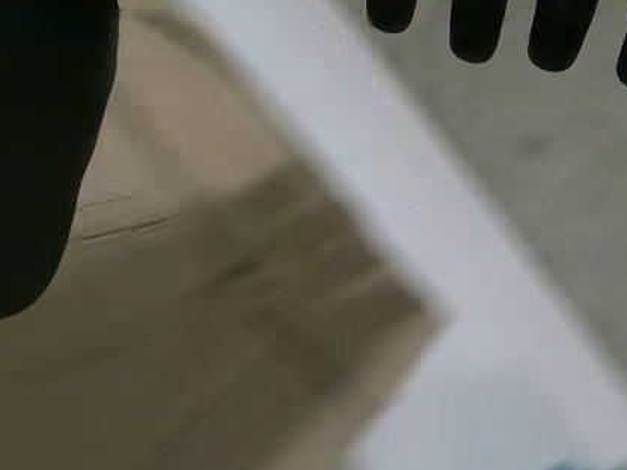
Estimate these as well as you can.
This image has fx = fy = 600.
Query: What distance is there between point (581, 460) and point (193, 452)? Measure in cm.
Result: Around 31.8cm, point to point.
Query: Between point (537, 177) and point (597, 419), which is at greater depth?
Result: Point (537, 177) is further away.
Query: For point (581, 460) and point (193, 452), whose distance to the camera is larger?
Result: Point (581, 460) is further.
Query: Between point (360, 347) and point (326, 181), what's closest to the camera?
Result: Point (360, 347) is closest.
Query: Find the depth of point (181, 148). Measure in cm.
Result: It's 31.7cm away.
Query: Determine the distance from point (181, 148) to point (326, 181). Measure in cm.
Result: Around 11.3cm, point to point.
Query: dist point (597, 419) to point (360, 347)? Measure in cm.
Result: Approximately 28.7cm.
